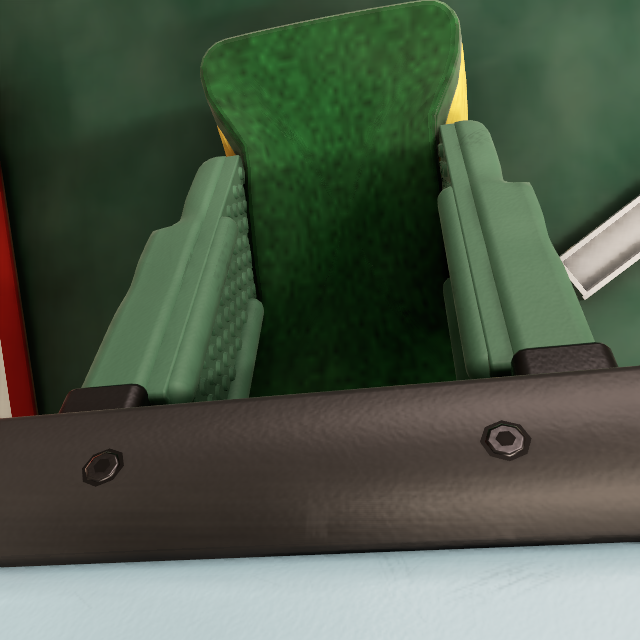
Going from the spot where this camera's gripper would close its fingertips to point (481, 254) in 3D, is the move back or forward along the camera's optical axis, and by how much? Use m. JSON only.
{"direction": "back", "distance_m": 0.050}

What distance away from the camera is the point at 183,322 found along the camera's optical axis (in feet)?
0.331

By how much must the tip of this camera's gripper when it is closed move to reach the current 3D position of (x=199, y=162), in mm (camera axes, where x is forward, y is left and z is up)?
(51, 46, 20)

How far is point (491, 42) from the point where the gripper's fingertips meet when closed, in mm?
79

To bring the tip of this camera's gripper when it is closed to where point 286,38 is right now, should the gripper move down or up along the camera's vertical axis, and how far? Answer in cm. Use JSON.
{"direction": "up", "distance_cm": 3.5}

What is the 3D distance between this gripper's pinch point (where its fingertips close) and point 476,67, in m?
0.072

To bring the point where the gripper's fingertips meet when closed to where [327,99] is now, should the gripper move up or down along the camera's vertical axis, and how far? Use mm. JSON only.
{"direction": "up", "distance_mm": 20}

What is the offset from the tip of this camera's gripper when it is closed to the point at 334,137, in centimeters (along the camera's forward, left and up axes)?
(-0.7, 0.3, 1.1)

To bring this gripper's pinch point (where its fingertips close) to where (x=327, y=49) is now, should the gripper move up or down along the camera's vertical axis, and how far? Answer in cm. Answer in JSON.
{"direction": "up", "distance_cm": 3.2}

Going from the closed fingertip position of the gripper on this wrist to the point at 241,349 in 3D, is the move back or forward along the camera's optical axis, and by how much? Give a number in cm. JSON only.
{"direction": "back", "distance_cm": 2.3}

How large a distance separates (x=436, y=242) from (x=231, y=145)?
0.179 ft

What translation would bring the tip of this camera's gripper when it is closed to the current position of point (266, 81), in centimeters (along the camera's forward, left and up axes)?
(-0.6, 1.9, 2.5)

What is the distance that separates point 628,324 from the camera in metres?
0.181

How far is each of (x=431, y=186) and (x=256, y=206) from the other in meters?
0.040

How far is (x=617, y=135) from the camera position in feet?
0.594

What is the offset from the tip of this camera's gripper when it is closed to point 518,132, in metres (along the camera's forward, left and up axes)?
(0.035, -0.054, 0.025)

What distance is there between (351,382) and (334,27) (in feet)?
0.272

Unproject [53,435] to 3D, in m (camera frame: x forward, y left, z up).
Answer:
(0.073, 0.032, -0.014)

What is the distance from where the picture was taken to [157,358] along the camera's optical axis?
9.5cm

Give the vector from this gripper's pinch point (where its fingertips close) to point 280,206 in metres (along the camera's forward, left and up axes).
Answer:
(-0.008, 0.016, -0.005)
